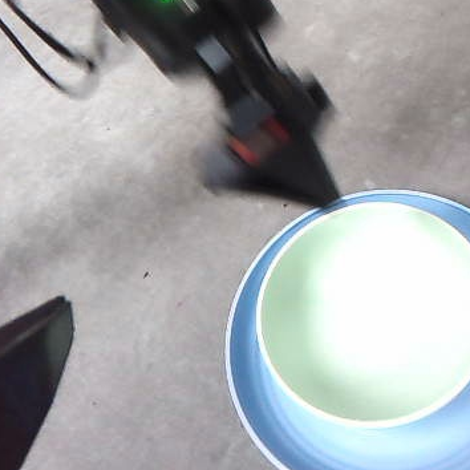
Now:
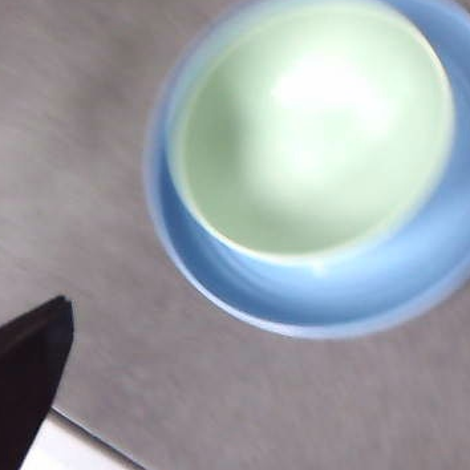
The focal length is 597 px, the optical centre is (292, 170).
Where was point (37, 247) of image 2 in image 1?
[111, 383]
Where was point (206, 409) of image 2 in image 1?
out of view
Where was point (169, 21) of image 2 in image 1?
[259, 205]
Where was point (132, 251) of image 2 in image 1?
[194, 399]
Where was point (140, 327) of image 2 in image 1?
out of view
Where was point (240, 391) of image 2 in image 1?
out of view
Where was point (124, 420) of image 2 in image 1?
out of view
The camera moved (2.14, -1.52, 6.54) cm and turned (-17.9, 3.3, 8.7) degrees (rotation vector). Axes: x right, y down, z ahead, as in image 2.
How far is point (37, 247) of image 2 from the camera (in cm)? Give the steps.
Same point in image 1: (111, 383)
Lens distortion: small
Corrected for the turn = (111, 383) rotated by (17.9, -3.3, -8.7) degrees = (105, 216)
Parallax in x = 105 - 37 = 68 px
Pixels from centre = 105 - 292 = -187 px
Depth = (focal length × move right - pixels from centre × move ahead) / parallax = (597 × 2.14 - (-187) × 6.54) / 68 = (1277.58 - (-1222.98)) / 68 = 2500.56 / 68 = 36.8 cm
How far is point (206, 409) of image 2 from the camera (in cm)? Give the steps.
Same point in image 1: out of view, so can't triangulate
Depth by eye ≈ 31.9 cm
